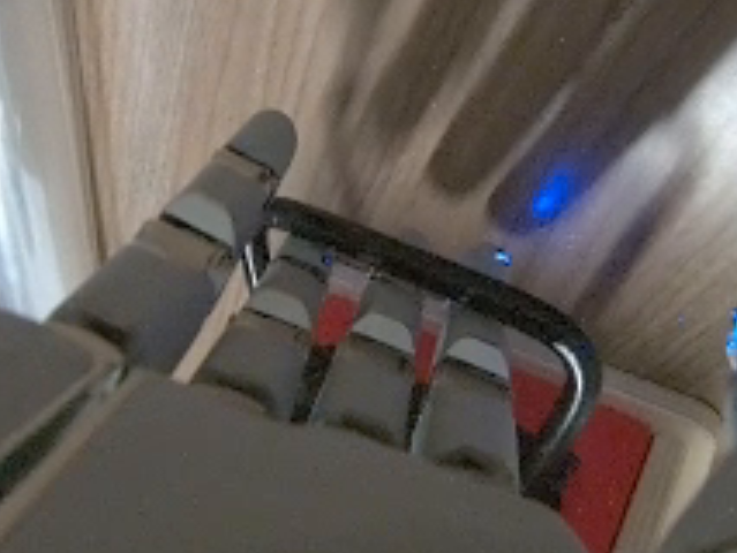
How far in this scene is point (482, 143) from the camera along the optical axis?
0.207 metres

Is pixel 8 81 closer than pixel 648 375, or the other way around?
pixel 648 375

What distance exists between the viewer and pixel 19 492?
0.065m

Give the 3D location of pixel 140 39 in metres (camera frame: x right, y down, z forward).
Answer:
(-0.078, -0.075, 0.264)

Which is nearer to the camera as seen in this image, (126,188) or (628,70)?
(628,70)

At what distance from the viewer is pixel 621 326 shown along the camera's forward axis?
215 millimetres

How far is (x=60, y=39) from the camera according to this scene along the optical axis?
27.6cm

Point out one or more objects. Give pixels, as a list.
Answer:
- black wire handle (441, 281)

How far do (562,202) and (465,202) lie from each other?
0.031 metres

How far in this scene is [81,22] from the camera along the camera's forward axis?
0.907 ft

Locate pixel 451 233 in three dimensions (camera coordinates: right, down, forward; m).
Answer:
(0.026, -0.013, 0.233)

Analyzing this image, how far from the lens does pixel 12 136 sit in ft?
0.940

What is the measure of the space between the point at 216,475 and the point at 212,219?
2.52 inches

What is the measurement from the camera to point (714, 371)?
8.08 inches

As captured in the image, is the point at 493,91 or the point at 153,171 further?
the point at 153,171

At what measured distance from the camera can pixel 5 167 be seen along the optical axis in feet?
0.972

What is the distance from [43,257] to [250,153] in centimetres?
22.2

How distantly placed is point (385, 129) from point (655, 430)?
0.107 m
